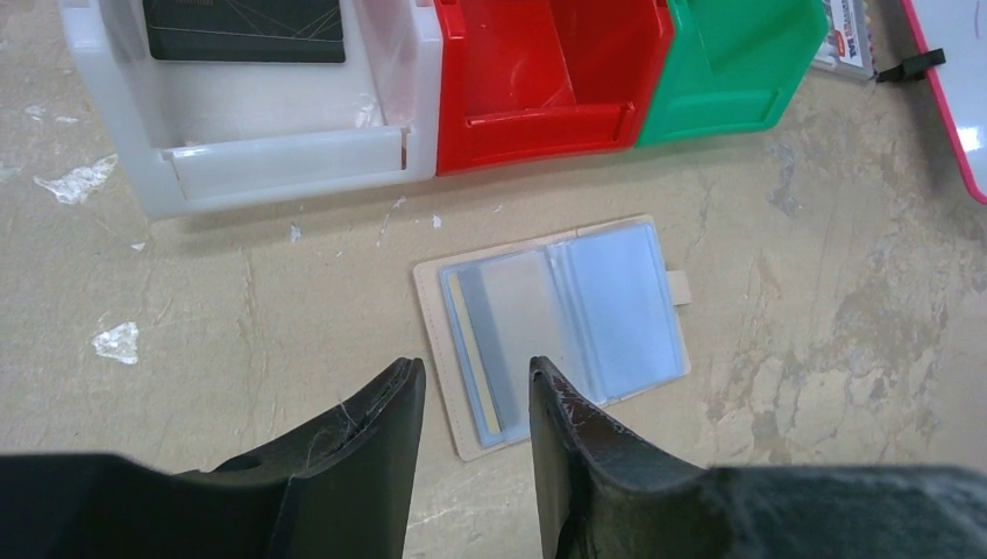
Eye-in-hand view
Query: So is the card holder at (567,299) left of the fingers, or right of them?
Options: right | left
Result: right
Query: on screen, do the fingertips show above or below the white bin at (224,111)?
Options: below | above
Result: below
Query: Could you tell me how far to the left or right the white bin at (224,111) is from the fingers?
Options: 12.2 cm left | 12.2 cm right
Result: 12.2 cm left
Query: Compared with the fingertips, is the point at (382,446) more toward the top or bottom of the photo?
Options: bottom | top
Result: bottom
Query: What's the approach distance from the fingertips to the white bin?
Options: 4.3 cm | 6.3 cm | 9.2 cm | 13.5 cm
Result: 13.5 cm
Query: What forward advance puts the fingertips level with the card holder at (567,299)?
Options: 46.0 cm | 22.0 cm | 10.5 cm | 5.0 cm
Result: 10.5 cm
